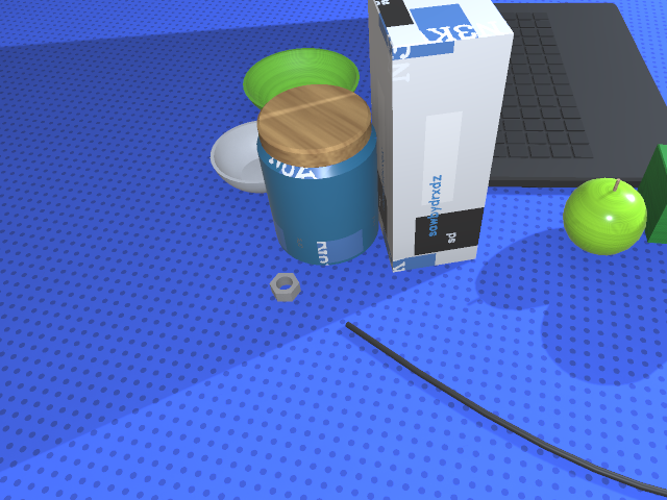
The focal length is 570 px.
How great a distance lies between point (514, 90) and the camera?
561mm

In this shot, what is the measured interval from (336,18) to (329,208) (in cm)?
40.3

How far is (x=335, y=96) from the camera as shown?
398mm

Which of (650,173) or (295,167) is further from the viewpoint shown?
(650,173)

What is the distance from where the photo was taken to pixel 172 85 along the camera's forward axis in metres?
0.629

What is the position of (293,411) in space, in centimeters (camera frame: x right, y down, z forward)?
(-2.5, 10.4, 37.0)

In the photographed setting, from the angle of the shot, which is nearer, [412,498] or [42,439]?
[412,498]

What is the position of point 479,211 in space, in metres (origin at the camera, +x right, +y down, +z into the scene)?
(0.104, -0.027, 0.399)

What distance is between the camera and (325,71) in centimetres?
60.4

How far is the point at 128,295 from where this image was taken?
44.4 centimetres

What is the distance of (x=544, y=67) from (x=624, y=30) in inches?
5.02

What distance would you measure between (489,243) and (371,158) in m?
0.128

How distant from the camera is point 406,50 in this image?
298 millimetres

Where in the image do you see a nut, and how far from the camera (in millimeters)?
(281, 281), 434 millimeters

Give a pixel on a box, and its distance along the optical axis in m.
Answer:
(435, 122), 0.335 m

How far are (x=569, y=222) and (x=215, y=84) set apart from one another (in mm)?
400

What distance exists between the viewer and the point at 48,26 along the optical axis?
0.735m

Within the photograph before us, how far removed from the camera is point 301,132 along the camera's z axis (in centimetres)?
37.4

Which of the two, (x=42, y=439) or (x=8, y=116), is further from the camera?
(x=8, y=116)
